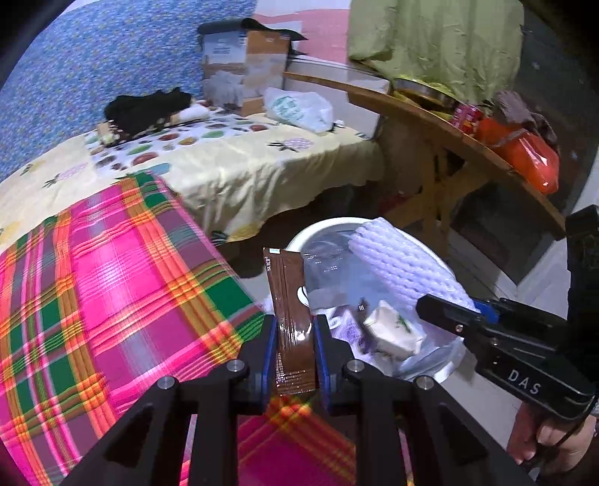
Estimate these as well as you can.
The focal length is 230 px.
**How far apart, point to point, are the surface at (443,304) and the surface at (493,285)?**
They're about 1231 mm apart.

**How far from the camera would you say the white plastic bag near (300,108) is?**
The camera is 864 mm from the white plastic bag near (300,108).

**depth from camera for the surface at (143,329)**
It's about 161 mm away.

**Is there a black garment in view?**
Yes.

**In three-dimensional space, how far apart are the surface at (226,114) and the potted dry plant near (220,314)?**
The camera can't see the potted dry plant from here.

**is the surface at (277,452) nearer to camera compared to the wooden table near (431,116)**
Yes.

